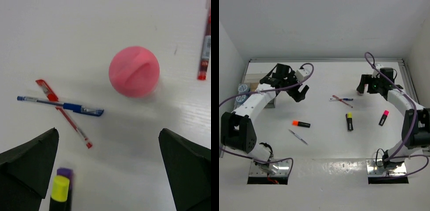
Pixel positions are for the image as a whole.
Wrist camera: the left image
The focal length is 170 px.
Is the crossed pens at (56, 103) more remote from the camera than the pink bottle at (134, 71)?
Yes
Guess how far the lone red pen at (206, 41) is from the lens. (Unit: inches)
Depth: 9 in.
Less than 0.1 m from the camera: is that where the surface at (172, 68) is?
No
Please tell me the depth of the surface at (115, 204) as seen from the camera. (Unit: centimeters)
Around 27 cm.
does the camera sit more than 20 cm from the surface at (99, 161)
Yes
